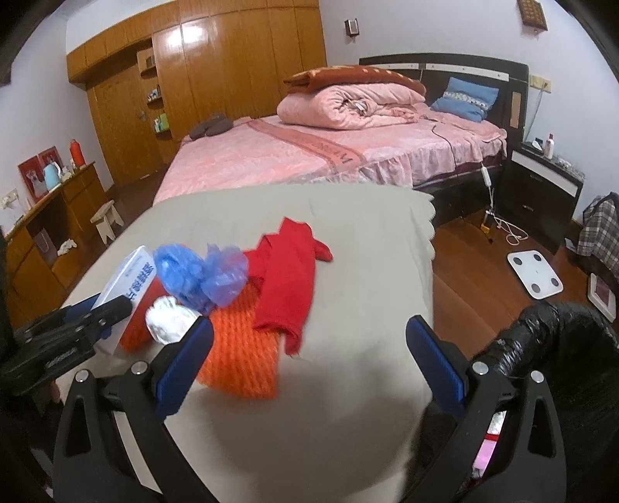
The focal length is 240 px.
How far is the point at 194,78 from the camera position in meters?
2.102

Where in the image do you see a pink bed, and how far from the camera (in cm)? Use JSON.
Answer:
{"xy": [329, 151], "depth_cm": 78.1}

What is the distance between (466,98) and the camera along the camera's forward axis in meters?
1.055

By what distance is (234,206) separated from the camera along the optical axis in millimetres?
386

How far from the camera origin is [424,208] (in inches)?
13.51

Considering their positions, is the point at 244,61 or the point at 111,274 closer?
the point at 111,274

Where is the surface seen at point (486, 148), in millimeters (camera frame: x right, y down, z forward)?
(992, -590, 961)

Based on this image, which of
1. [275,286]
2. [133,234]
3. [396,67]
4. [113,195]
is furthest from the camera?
[113,195]

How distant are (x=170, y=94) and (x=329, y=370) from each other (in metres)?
3.352

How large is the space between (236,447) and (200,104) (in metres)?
3.316

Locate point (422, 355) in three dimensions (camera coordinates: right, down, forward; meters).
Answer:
(0.048, 0.043, 0.087)

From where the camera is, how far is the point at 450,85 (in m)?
1.177

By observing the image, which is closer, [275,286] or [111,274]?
[275,286]

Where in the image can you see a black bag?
(557, 348)

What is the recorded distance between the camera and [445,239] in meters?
1.019

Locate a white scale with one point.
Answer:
(535,274)

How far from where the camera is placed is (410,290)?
0.222 m

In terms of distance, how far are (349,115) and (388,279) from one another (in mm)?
980

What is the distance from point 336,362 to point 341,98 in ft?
3.588

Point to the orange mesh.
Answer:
(243, 348)

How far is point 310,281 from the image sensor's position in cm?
21.6
